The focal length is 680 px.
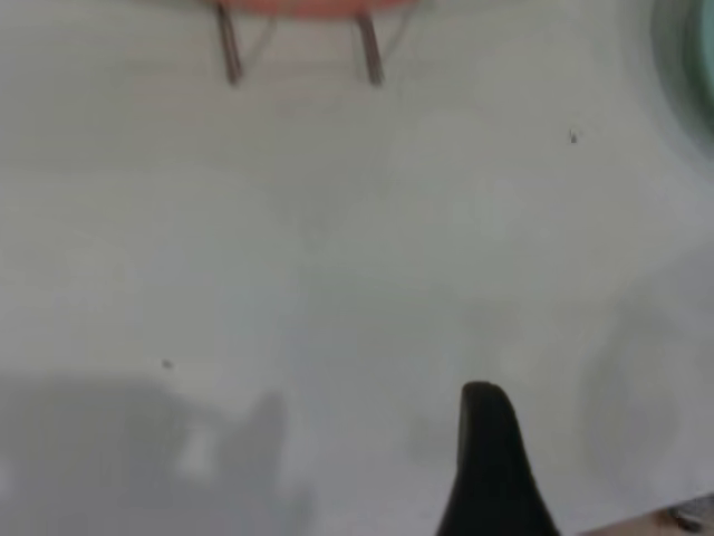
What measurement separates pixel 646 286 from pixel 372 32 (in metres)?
0.24

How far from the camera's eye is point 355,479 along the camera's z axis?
1.182 ft

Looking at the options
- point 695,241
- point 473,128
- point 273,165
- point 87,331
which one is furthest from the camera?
point 695,241

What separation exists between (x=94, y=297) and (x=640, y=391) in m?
0.33

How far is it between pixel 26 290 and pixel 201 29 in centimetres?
16.5

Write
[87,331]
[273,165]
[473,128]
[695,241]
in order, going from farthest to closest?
[695,241] > [473,128] > [273,165] > [87,331]

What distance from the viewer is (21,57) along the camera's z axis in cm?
33.9

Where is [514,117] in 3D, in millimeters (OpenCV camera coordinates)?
(95, -100, 434)

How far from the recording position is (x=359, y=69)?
402 millimetres

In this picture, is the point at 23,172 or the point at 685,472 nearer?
the point at 23,172

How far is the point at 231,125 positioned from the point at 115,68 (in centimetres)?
6.3

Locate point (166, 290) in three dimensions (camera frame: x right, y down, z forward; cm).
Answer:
(-9.9, 0.7, 34.3)

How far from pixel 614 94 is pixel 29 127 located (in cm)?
35.9

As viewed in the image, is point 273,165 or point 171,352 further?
point 273,165

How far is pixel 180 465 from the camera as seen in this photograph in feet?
1.09

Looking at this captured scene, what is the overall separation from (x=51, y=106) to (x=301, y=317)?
162 millimetres

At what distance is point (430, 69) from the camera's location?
419mm

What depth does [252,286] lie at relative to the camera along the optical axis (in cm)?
35.8

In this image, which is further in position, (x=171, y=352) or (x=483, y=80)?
(x=483, y=80)

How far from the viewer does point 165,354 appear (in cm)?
33.7

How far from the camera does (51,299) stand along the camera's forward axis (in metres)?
0.32

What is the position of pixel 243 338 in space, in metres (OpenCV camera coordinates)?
(-0.062, 0.032, 0.352)

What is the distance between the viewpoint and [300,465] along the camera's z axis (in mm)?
352
